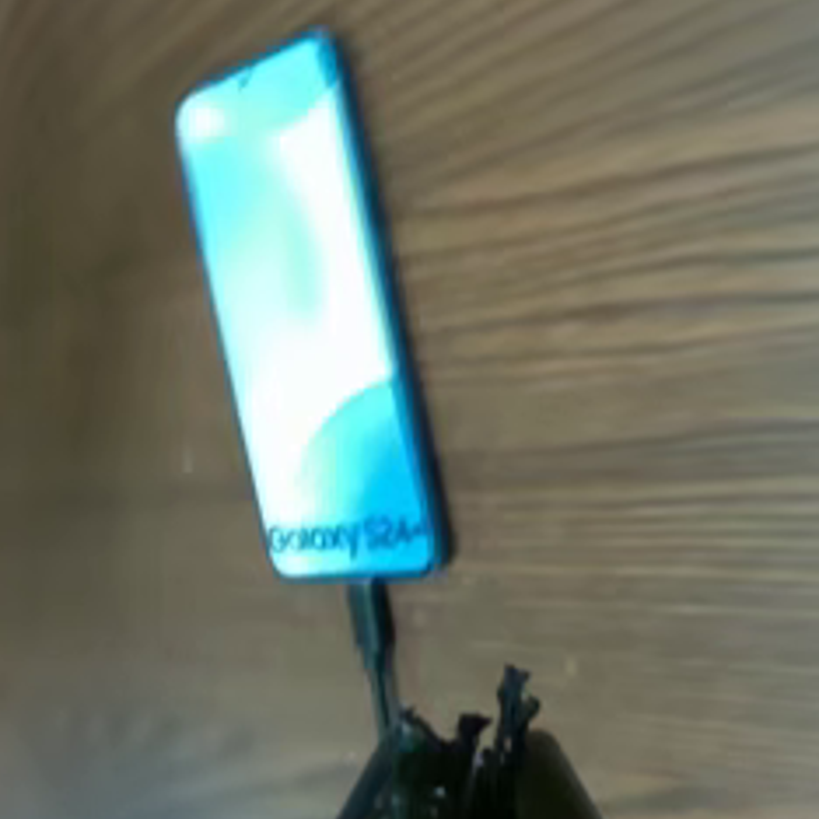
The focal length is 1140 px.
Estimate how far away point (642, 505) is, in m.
0.290
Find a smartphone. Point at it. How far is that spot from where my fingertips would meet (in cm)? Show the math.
Where the fingertips would meet: at (491, 787), depth ≈ 9.5 cm
Smartphone: at (267, 124), depth ≈ 34.2 cm
Ahead = object depth - fingertip depth = 34.2 - 9.5 = 24.7 cm
Right of the fingertips ≈ -6.8 cm
Down from the fingertips ≈ -10.9 cm
Straight-line distance = √(ahead² + right² + down²) = √(24.7² + (-6.8)² + (-10.9)²) = 27.8 cm
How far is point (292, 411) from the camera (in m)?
0.354
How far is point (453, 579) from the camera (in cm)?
33.3
